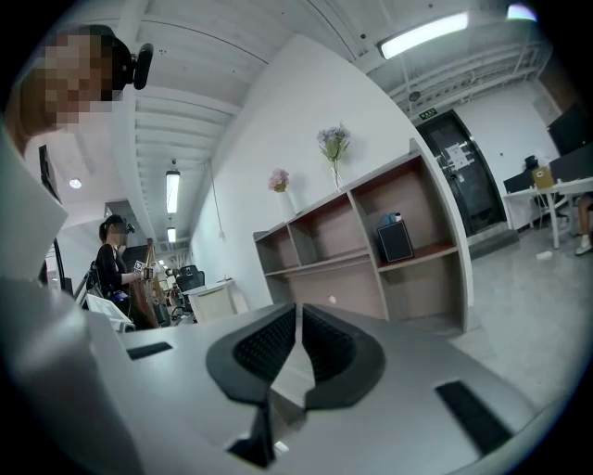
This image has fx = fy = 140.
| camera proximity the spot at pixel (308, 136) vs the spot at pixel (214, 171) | spot at pixel (308, 136) |
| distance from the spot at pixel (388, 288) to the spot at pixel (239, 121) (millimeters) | 1836 |
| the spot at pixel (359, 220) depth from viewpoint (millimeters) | 408 |
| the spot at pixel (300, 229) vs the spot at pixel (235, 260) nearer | spot at pixel (300, 229) |
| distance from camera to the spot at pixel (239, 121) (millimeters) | 1168 |
